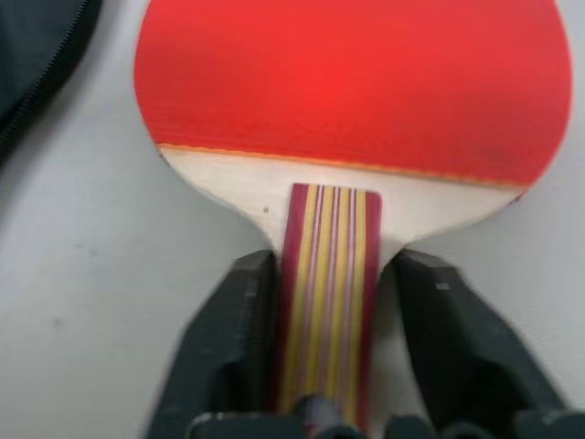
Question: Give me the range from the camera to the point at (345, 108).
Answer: 4.1 inches

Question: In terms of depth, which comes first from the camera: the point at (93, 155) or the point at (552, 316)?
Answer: the point at (552, 316)

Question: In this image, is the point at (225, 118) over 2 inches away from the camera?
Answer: yes

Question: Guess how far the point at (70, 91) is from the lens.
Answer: 5.0 inches

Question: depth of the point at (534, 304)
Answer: 3.9 inches

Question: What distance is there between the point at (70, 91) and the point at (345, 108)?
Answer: 3.9 inches

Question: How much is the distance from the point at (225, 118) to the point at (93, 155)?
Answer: 1.9 inches

